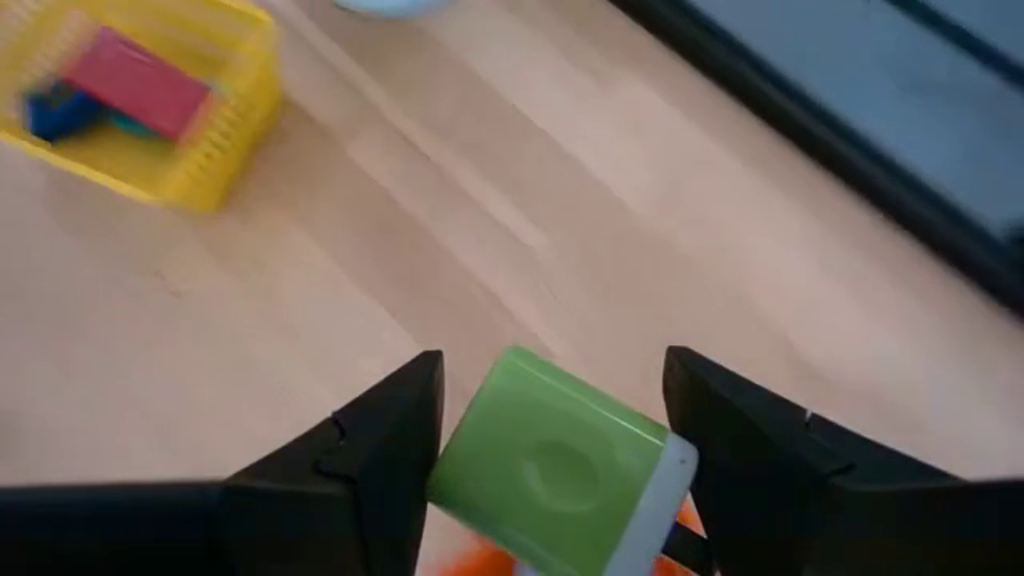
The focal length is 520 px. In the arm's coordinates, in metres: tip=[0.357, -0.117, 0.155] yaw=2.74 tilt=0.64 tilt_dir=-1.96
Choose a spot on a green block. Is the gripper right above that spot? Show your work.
Green block: pixel (549, 461)
Spot straight below the gripper: (561, 374)
Gap right in the picture ≈ -0.004 m
Gap up in the picture ≈ -0.016 m
Picture right, in the arm's axes = (cos(yaw), sin(yaw)) = (cos(2.74), sin(2.74)) = (-0.920, 0.391)
Picture up, in the arm's axes = (-sin(yaw), cos(yaw)) = (-0.391, -0.920)
Move = gap right × picture right + gap up × picture up = -0.004 × (-0.920, 0.391) + (-0.016) × (-0.391, -0.920) = (0.010, 0.013) m
Goal = tip + move = (0.357, -0.117) + (0.010, 0.013) = (0.367, -0.104) m
Distance to move = √(0.010² + 0.013²) = 0.016 m
Lined up (within 0.02 m)? 0.016 < 0.02, so yes
